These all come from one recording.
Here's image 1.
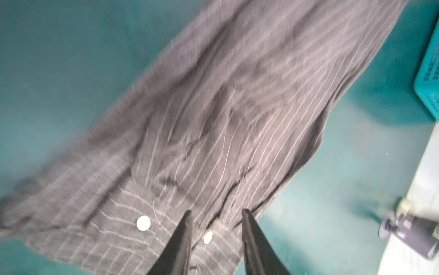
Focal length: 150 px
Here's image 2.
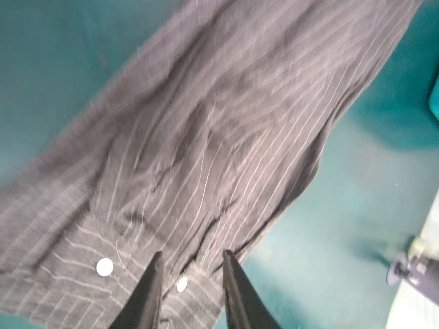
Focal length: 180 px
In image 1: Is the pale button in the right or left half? left
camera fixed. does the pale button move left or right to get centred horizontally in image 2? right
